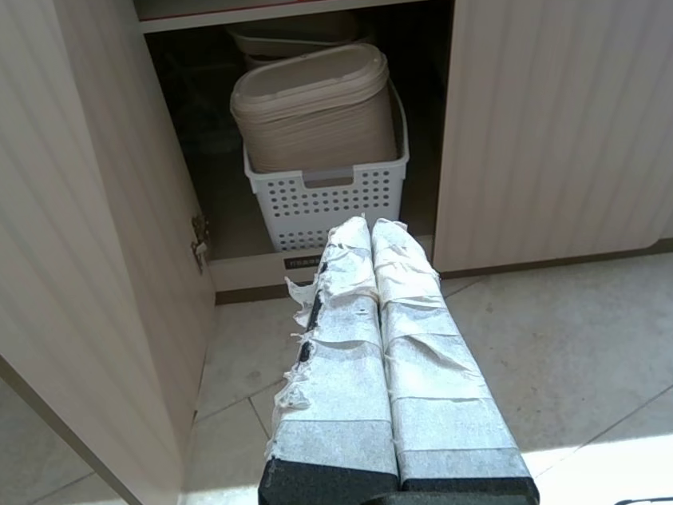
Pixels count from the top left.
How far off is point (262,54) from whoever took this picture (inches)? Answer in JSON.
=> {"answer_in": 35.0}
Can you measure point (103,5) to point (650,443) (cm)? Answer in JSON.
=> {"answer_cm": 91.3}
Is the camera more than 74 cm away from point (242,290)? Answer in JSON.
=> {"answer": true}
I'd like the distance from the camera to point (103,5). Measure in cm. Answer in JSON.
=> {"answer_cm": 58.6}
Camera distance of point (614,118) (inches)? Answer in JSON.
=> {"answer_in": 29.6}
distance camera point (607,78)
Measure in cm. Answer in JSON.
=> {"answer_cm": 70.8}
